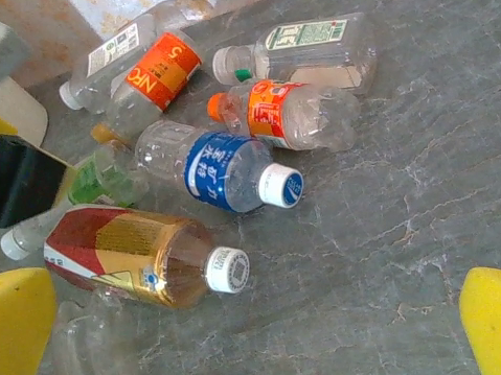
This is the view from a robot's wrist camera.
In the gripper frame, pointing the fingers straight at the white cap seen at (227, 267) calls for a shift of 1in left and 5in down.
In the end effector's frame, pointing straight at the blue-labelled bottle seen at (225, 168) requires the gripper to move down.
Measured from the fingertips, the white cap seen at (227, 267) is 8in away.
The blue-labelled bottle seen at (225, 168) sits 9in from the gripper's fingertips.
